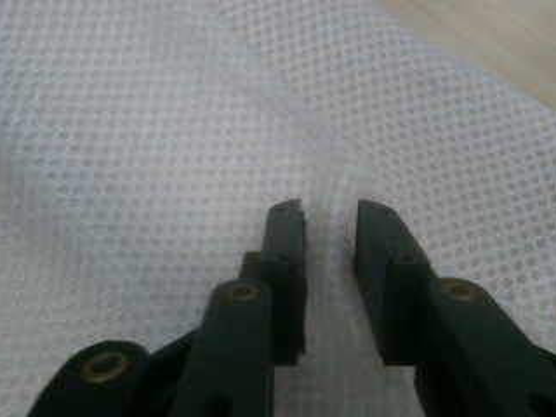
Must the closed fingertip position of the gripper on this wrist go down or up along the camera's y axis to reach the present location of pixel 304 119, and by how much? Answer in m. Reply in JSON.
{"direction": "up", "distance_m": 0.032}

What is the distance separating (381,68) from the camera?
5.06 inches

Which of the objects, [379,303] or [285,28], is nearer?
[379,303]

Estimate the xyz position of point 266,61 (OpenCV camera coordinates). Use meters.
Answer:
(-0.004, -0.051, 0.131)

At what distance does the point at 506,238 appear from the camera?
0.316ft

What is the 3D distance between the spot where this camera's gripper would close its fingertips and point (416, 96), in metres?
0.057

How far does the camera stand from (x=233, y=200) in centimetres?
10.2

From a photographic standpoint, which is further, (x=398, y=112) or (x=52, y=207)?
(x=398, y=112)

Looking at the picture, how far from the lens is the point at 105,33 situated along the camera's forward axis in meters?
0.114

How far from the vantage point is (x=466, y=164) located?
0.340 ft

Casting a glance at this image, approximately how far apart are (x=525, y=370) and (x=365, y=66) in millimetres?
107

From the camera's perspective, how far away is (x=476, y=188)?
102 mm

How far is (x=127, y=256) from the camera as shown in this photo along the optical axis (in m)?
0.097

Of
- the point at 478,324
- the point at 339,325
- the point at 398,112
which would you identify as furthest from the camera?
the point at 398,112

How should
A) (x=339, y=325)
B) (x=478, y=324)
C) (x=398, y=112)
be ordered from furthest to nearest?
(x=398, y=112) > (x=339, y=325) > (x=478, y=324)

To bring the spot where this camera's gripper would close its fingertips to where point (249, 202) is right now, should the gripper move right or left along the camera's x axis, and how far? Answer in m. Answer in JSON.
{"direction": "left", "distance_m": 0.021}

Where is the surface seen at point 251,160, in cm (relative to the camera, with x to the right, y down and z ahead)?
(-0.7, -1.3, 10.5)

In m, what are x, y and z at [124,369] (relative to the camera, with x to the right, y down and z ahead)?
(-0.024, 0.025, 0.059)

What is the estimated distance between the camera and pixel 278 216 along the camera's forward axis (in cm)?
9.0

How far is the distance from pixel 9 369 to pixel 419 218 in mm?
108

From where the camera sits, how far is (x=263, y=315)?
0.206 feet

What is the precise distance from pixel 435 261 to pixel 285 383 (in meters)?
0.048

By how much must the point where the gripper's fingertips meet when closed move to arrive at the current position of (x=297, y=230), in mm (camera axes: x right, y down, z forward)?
(-9, -2, -28)

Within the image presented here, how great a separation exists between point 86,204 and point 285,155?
0.054m

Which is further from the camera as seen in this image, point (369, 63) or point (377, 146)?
point (369, 63)

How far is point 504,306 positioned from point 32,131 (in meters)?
0.133

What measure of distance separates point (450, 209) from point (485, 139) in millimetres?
36
